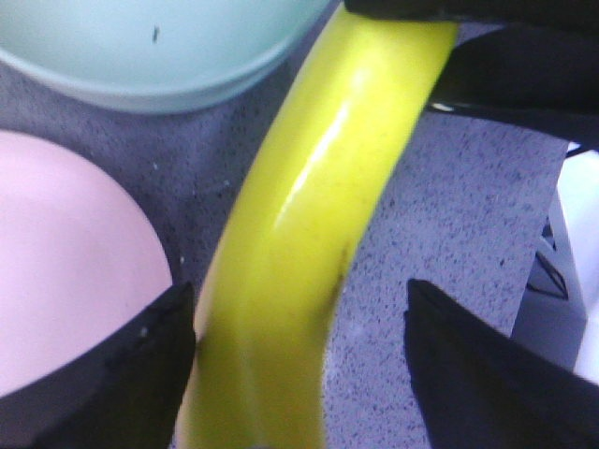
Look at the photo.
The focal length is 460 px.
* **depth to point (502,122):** 5.2 inches
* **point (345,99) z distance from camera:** 4.6 inches
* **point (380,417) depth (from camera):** 10.7 inches
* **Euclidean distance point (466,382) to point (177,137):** 9.2 inches
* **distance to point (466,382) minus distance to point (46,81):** -4.2 inches
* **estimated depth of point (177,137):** 11.0 inches
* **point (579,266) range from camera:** 20.1 inches
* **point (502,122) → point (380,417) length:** 8.0 inches
